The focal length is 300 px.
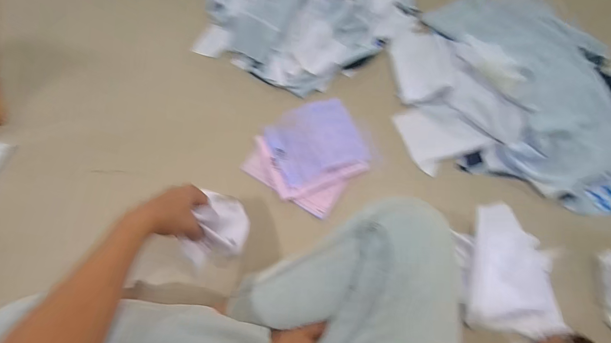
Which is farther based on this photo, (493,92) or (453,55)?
(453,55)

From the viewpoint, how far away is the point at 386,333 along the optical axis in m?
0.362

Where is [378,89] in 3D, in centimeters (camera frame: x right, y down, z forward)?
(16.6, -18.5, 67.8)

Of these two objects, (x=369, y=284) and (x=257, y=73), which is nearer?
(x=369, y=284)

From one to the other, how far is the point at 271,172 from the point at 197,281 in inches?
9.87

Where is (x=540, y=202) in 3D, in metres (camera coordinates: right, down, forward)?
(0.461, 0.061, 0.587)

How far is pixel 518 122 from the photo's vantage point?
22.82 inches

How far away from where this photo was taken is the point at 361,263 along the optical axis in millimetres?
401

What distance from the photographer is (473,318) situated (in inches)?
20.06

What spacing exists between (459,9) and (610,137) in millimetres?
426

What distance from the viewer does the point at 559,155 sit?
58.8cm

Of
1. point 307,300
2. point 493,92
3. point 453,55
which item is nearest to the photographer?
point 307,300

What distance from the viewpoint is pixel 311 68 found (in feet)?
2.246

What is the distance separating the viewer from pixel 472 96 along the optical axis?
611 mm

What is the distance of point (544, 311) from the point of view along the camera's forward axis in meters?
0.509

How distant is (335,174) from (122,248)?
15.10 inches

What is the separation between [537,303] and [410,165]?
1.057 ft

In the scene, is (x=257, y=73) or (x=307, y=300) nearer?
(x=307, y=300)

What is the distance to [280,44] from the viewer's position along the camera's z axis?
0.678 m

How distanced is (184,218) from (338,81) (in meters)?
0.453

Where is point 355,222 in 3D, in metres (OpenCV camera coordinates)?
(0.070, 0.072, 0.421)

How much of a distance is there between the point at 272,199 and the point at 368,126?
0.884 ft

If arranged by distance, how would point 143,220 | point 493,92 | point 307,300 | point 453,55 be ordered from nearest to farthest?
point 143,220, point 307,300, point 493,92, point 453,55
